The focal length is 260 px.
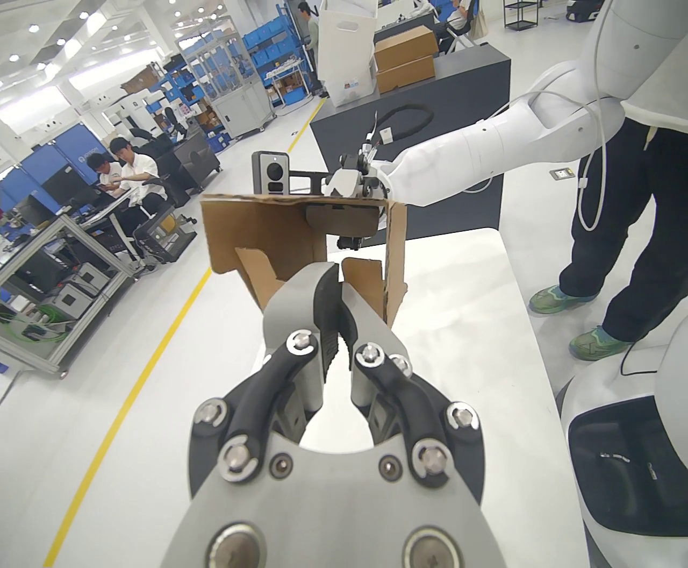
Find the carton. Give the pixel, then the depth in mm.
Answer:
(258, 231), 158 mm

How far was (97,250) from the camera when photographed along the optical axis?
245.4 centimetres

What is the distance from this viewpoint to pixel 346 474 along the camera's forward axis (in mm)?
57

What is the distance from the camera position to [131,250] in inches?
102.17

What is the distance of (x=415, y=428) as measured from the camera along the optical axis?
0.065 m

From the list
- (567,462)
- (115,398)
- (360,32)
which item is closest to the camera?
(567,462)

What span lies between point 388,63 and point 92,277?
3073 millimetres

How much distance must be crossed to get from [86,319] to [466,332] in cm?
316.3

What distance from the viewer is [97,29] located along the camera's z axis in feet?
15.182

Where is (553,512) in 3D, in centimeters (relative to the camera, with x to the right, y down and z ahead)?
(28.4, 29.3, 29.8)

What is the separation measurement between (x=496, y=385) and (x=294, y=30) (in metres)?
7.520

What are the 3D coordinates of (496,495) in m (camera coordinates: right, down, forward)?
(0.223, 0.287, 0.333)

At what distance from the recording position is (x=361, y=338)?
0.321 feet

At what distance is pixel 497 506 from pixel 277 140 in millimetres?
5148

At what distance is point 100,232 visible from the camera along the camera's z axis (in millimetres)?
2638

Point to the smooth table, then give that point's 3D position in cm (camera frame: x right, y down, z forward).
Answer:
(457, 323), at (24.4, 7.3, 51.4)

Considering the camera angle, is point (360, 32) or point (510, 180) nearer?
point (360, 32)

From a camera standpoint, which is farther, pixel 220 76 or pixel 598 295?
pixel 220 76

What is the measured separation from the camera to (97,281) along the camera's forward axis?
2429 millimetres
